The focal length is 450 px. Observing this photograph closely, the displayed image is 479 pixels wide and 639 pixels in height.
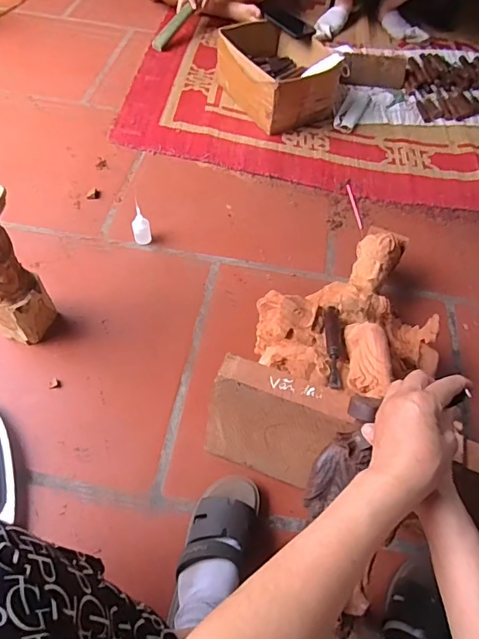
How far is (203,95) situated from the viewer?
1.380 metres

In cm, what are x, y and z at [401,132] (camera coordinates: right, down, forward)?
(48.2, -55.6, 135.2)

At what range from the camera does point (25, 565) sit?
37.0cm

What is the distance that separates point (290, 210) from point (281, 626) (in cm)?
93.7

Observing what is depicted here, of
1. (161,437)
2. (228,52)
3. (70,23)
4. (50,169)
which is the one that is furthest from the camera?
(70,23)

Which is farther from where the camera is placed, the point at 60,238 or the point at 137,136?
the point at 137,136

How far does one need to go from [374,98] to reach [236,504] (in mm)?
1302

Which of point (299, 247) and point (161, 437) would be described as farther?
point (299, 247)

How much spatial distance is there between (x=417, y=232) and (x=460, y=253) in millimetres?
111

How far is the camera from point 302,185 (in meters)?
1.160

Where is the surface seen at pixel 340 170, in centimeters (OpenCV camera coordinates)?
(26.9, -39.5, 120.6)

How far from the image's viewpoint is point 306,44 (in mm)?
1336

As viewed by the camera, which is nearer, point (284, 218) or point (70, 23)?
point (284, 218)

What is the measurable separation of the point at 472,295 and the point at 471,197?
0.979 ft

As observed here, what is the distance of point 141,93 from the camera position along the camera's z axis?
1.364 m

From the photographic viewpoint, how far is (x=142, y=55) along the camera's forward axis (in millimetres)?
1497

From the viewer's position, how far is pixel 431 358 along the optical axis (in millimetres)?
774

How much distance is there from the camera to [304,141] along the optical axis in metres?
1.275

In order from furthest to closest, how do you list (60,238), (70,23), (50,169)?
1. (70,23)
2. (50,169)
3. (60,238)

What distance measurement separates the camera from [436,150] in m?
1.295

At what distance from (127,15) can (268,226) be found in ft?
3.842

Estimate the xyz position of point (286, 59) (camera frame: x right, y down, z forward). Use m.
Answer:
(0.145, -0.797, 1.392)

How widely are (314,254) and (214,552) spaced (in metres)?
0.668
